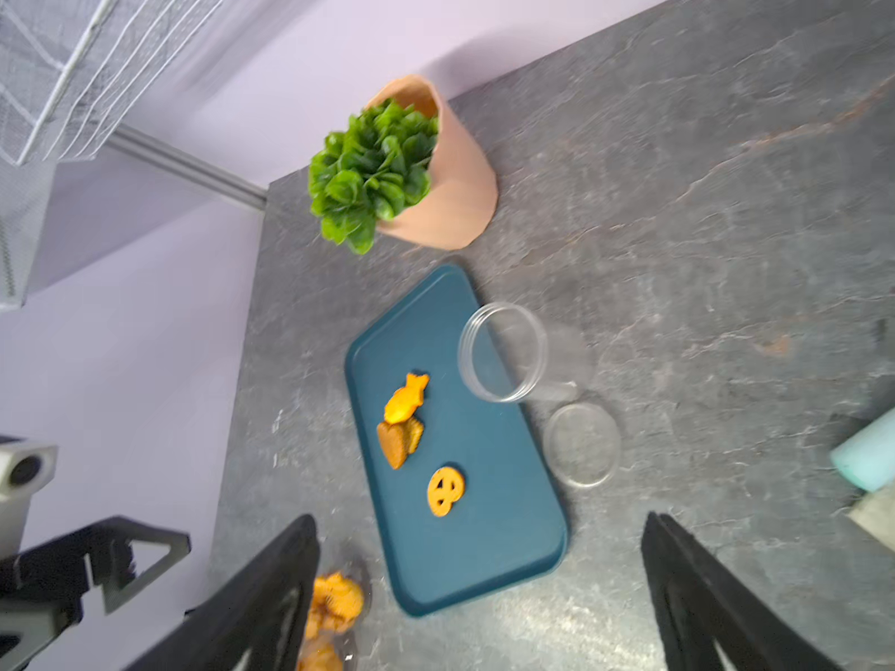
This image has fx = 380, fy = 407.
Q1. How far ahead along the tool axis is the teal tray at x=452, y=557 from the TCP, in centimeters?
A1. 17.9 cm

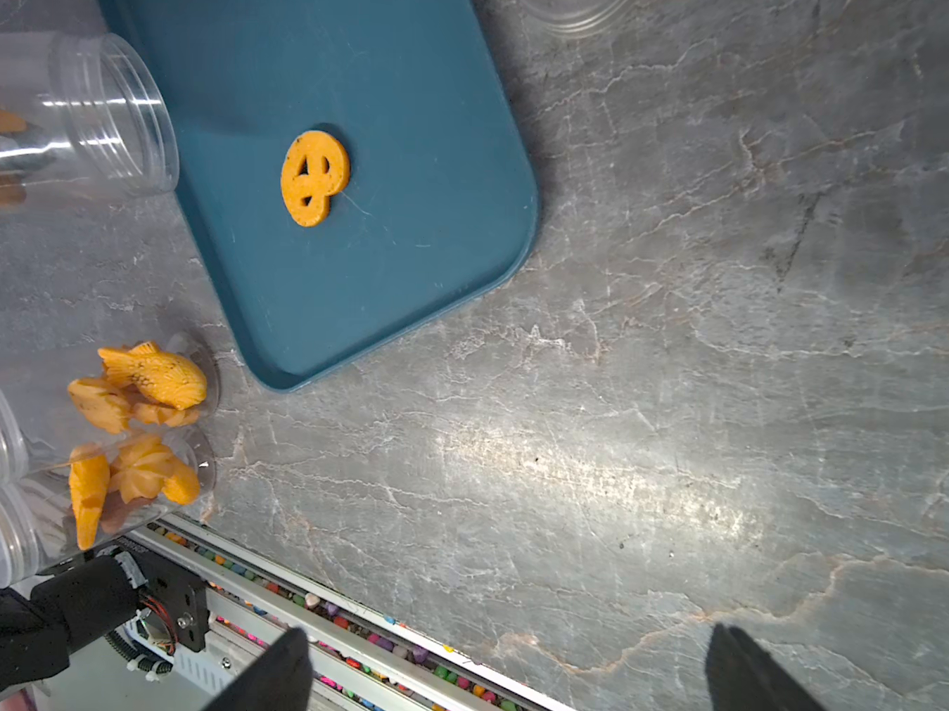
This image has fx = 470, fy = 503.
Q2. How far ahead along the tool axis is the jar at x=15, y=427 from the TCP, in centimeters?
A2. 14.9 cm

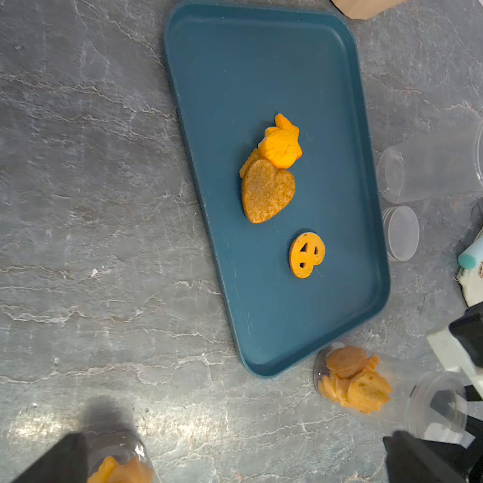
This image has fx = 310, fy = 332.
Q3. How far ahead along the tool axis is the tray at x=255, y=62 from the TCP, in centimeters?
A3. 27.2 cm

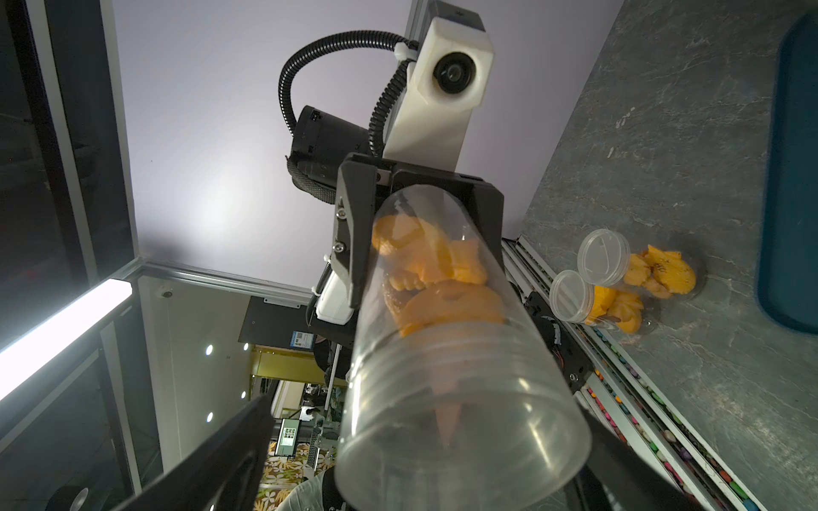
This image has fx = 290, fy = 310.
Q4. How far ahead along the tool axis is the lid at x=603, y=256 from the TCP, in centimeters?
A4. 23.6 cm

